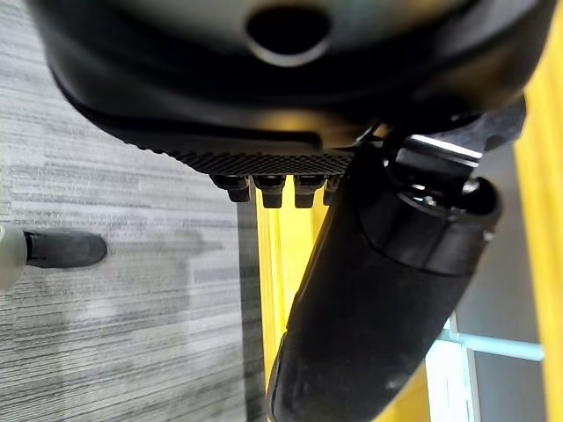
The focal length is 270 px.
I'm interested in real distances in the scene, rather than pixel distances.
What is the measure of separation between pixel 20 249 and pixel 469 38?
0.606 meters

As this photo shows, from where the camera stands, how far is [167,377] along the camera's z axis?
555 mm

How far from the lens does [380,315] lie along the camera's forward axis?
0.076 m

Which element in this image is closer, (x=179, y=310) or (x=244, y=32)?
(x=244, y=32)

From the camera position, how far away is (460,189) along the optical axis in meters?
0.066

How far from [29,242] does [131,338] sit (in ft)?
0.811

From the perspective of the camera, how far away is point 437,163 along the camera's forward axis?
66 millimetres

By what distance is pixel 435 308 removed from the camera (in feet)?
0.240

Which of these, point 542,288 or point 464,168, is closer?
point 464,168

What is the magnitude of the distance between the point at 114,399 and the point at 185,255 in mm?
297

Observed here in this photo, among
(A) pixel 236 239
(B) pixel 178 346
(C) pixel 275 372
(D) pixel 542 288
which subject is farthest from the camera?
(A) pixel 236 239

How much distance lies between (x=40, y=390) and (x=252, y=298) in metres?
0.418

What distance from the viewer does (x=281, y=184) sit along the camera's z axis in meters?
0.133

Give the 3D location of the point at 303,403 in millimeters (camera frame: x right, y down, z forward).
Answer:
(3, 63, 92)

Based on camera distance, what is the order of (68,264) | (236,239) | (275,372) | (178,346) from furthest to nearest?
(236,239) > (178,346) > (68,264) > (275,372)

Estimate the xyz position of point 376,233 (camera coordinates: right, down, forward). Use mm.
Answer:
(21, 3, 70)

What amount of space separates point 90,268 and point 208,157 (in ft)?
1.866

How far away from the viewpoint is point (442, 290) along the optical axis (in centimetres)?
7.2

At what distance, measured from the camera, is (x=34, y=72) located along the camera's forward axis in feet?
1.604

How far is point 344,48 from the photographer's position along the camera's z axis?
0.164 feet

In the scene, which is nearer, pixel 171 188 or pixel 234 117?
pixel 234 117

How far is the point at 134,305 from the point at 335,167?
59.4cm

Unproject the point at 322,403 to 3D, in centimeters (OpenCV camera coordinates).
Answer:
(0.9, 6.1, 9.0)
